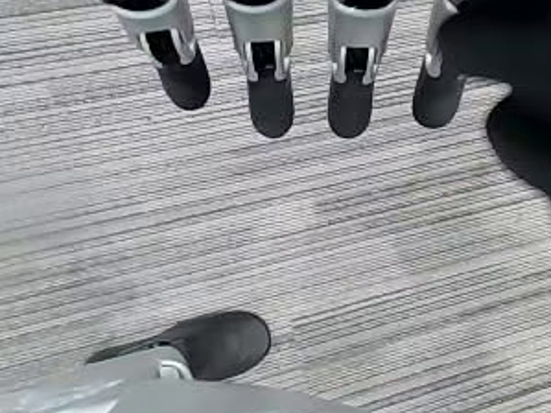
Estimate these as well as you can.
Question: Tell me the distance from the camera to point [500, 118].
Answer: 7.1 cm

Question: distance from point [249, 247] to point [266, 187]?
Answer: 6.8 cm

Question: Where along the depth axis is point [249, 247], counting from the camera?
Answer: 61.0 cm

Question: What is the Euclidean distance between point [500, 118] and point [17, 163]?
Answer: 59.6 cm

Question: Need to know how much deeper point [17, 163] is than point [463, 15].
Answer: 52.6 cm

